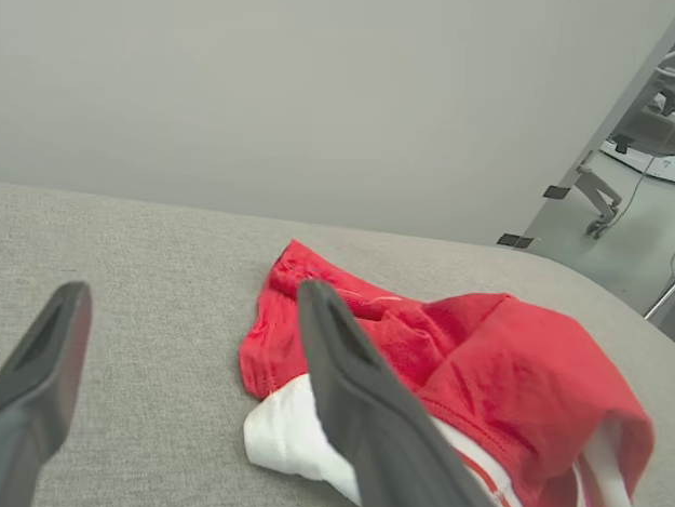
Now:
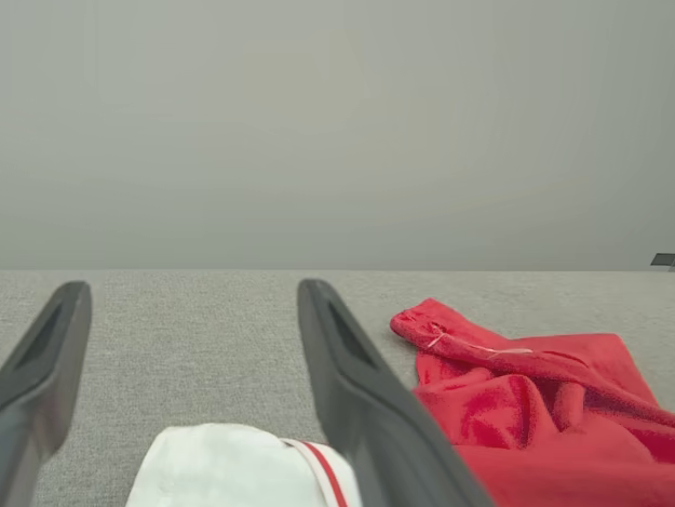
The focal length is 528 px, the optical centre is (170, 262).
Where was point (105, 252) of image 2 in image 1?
out of view
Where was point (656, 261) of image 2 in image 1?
[501, 240]
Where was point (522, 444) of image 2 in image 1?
hidden
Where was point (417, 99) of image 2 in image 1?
[312, 52]
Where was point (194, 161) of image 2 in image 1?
[83, 79]
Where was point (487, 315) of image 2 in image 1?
[336, 264]
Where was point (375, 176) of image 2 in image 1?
[263, 124]
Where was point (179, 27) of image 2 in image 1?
out of view
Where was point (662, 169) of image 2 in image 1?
[518, 156]
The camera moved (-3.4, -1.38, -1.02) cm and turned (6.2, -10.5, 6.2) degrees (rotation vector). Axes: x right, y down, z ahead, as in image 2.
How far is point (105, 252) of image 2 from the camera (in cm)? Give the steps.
In image 1: out of view, so can't triangulate
Estimated depth ≈ 69.2 cm
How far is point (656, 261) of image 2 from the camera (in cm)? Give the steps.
In image 1: (501, 240)
Lens distortion: too large to triangulate
Estimated depth ≈ 73.0 cm
